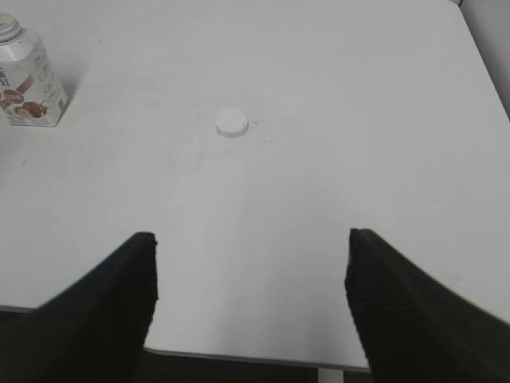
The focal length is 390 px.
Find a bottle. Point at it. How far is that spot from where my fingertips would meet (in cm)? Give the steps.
Where the fingertips would meet: at (253, 258), depth ≈ 12.1 cm
Bottle: at (33, 95), depth ≈ 42.4 cm
Forward = object depth − fingertip depth = 42.4 − 12.1 = 30.3 cm
Right of the fingertips ≈ -23.9 cm
Down from the fingertips ≈ -11.3 cm
Total distance = √(forward² + right² + down²) = √(30.3² + (-23.9)² + (-11.3)²) = 40.2 cm
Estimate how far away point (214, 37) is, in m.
0.572
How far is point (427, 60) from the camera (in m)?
0.548
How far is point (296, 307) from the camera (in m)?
0.337
